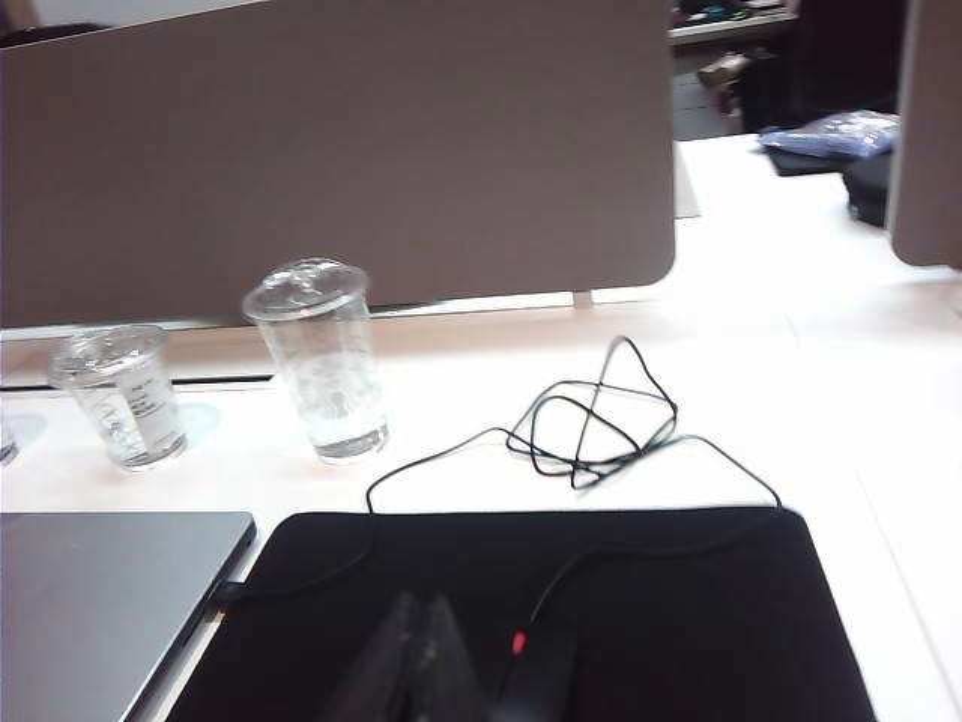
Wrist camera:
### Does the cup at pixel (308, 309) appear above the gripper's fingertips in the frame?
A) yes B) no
A)

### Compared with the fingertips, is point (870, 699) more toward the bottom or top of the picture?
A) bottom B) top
A)

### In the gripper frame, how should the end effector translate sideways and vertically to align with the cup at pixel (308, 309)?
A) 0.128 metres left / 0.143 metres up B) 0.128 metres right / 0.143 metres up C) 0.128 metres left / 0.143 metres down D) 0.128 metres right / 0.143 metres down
C)

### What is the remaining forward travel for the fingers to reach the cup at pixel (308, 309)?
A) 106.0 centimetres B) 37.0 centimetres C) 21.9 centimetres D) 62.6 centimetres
B)

